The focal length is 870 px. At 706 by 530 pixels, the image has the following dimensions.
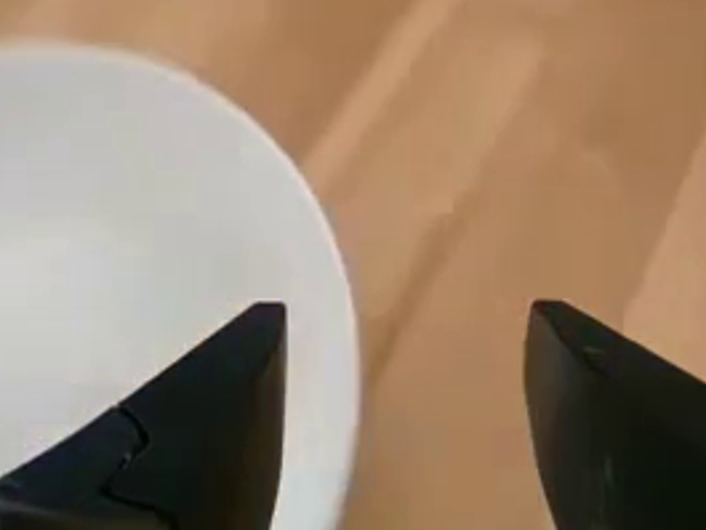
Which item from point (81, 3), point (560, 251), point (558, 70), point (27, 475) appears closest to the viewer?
point (27, 475)

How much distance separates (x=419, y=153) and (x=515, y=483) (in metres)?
0.088

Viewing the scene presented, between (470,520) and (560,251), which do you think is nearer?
(470,520)

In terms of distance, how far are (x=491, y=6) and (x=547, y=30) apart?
1.8cm

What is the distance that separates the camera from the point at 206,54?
0.250m

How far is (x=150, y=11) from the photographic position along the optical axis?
0.260 metres

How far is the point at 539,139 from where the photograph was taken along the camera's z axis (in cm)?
22.9

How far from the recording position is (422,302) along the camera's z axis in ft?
0.690

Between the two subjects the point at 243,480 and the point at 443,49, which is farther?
the point at 443,49

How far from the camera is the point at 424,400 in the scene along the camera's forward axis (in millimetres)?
199

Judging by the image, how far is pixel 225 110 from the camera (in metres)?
0.178

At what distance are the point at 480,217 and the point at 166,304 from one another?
0.081 m

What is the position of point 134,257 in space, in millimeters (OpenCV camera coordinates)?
(-52, -2, 206)

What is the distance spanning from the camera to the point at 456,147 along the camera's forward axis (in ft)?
0.753

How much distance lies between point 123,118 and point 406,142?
77 mm

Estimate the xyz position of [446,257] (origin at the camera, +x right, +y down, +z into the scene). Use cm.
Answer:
(2.3, -0.2, 21.5)

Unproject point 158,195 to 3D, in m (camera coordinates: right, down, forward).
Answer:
(-0.045, -0.016, 0.198)

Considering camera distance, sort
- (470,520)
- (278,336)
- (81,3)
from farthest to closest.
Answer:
1. (81,3)
2. (470,520)
3. (278,336)

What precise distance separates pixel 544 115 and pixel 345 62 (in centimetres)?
5.9

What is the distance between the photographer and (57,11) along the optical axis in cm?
26.3

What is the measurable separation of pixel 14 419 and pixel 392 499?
0.287 feet

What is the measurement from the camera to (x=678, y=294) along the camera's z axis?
20.7cm

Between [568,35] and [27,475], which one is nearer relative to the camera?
[27,475]
